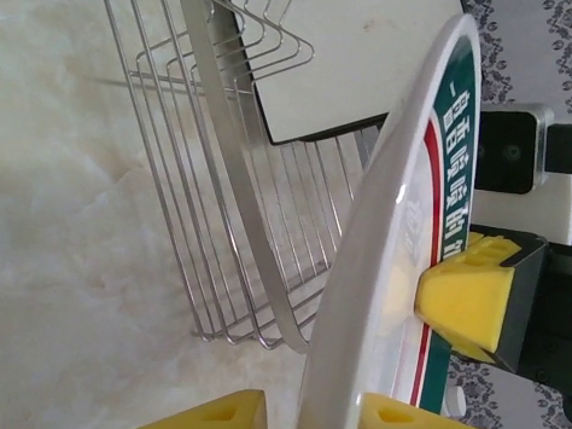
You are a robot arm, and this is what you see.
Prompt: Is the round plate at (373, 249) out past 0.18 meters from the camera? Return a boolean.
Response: False

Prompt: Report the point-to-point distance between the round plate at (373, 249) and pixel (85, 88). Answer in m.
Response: 0.312 meters or so.

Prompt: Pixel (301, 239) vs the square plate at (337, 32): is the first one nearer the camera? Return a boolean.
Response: False

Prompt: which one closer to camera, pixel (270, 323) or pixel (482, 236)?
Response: It's pixel (482, 236).

